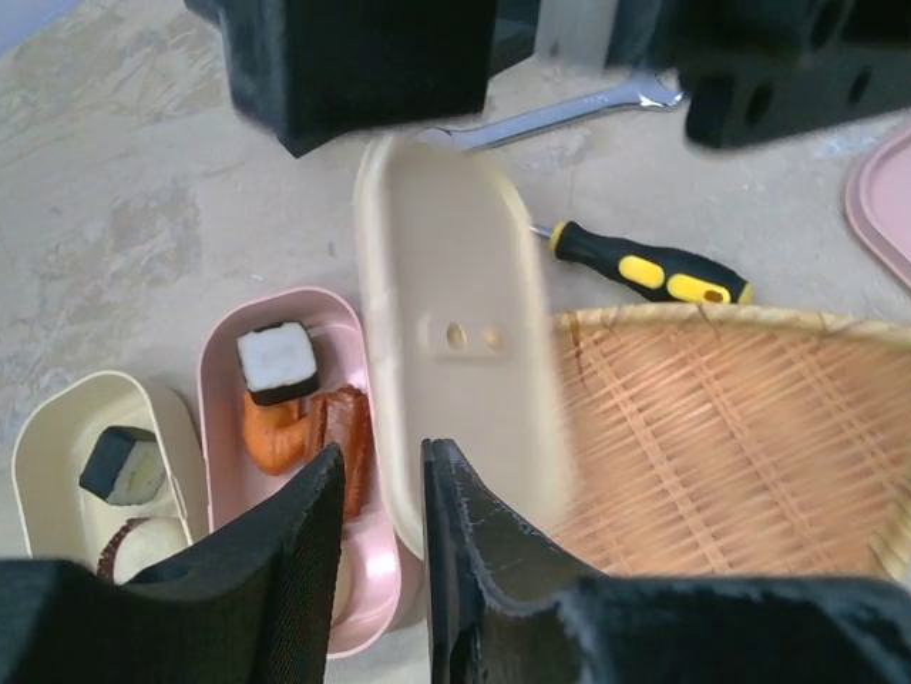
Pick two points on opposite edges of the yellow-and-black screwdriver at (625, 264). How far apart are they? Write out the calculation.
True size ~ 10.3 cm
Edges: (550, 245), (751, 297)
Apparent size = sqrt((751 - 550)**2 + (297 - 245)**2) = 208 px
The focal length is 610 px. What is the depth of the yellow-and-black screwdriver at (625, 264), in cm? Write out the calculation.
Distance from the camera = focal length * true size / apparent size = 610 * 10.3 / 208 = 30.2 cm
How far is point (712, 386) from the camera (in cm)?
28.8
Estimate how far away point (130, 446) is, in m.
0.340
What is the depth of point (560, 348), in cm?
30.7
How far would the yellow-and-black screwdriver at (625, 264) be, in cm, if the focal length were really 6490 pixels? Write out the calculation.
Distance from the camera = focal length * true size / apparent size = 6490 * 10.3 / 208 = 321.4 cm
